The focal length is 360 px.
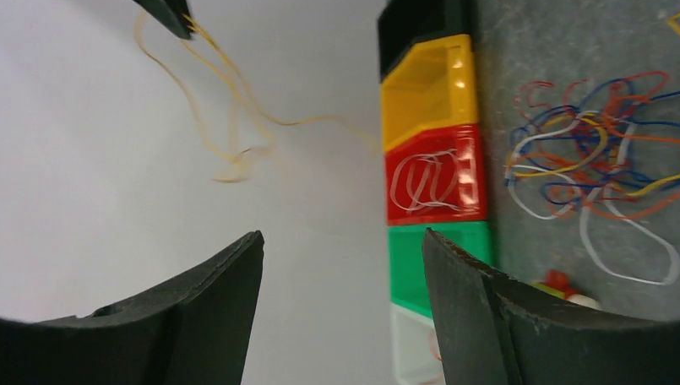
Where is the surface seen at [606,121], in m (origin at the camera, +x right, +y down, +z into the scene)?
(0.236, -0.063, 0.315)

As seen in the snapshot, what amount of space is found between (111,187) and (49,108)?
0.17 metres

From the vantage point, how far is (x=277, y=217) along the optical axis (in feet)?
2.29

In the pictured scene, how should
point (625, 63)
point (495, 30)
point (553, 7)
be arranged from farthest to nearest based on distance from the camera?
point (495, 30) → point (553, 7) → point (625, 63)

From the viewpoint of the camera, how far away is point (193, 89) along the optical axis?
68.3cm

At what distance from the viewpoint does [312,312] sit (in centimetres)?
69.6

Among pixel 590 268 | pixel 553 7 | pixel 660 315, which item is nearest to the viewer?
pixel 660 315

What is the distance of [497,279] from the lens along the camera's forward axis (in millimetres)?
93

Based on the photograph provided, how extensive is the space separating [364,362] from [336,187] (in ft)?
1.14

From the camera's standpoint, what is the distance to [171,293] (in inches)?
3.36

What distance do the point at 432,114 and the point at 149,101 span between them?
19.77 inches

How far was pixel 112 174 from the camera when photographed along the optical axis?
63.6cm

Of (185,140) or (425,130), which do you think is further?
(185,140)

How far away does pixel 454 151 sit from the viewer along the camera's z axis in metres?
0.53

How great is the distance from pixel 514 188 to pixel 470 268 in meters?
0.37

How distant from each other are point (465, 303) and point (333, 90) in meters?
0.70

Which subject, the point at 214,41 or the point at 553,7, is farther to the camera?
the point at 214,41

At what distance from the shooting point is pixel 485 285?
8.8 cm

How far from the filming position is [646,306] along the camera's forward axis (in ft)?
0.93

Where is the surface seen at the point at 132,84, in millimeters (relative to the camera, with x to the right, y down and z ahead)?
(-374, -195, 657)

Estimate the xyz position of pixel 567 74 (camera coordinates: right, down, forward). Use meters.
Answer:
(0.226, -0.117, 0.353)

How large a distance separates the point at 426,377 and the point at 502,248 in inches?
9.45

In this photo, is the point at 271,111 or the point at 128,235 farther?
the point at 271,111
